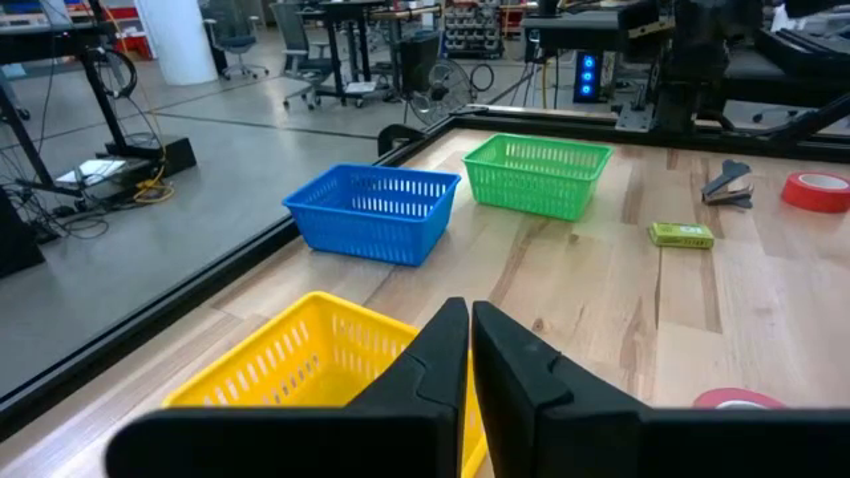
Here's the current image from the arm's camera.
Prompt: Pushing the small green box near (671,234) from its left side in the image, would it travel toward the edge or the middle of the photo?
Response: The edge

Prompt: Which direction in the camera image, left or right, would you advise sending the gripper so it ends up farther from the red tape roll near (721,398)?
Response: Left

